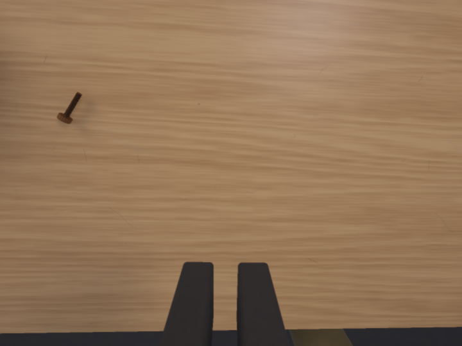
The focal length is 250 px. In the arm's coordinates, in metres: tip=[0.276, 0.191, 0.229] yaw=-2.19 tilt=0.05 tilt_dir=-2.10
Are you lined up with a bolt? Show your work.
Bolt: pixel (69, 109)
Where the gripper would land: (219, 173)
Gap right in the image ~ -0.137 m
Gap up in the image ~ 0.061 m
Image right, in the arm's axes = (cos(yaw), sin(yaw)) = (cos(-2.19), sin(-2.19)) = (-0.580, -0.814)
Image up, in the arm's axes = (-sin(yaw), cos(yaw)) = (0.814, -0.580)
Move = gap right * image right + gap up * image up = -0.137 * (-0.580, -0.814) + 0.061 * (0.814, -0.580) = (0.129, 0.076) m
Goal = tip + move = (0.276, 0.191) + (0.129, 0.076) = (0.405, 0.267) m
Distance to move = sqrt(0.129**2 + 0.076**2) = 0.150 m
Lined up (within 0.02 m)? 0.150 >= 0.02, so no
